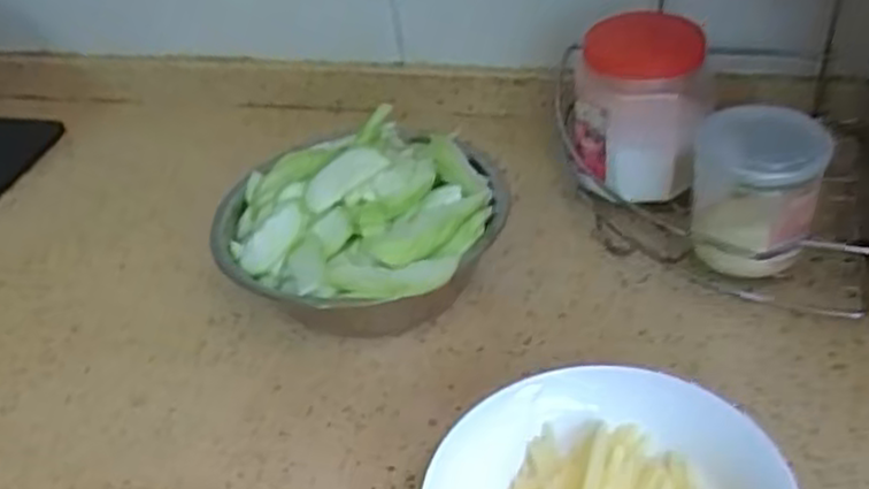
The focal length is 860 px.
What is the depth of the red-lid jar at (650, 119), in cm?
67.6
